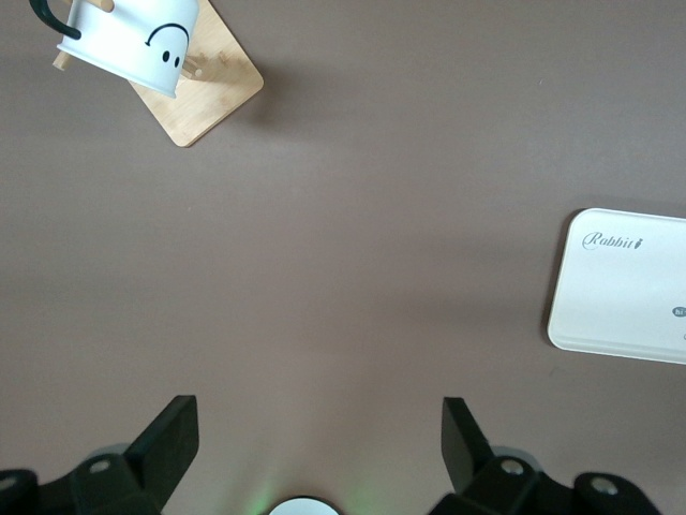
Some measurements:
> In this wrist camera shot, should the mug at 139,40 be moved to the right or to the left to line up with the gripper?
Right
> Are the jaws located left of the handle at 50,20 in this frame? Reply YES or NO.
NO
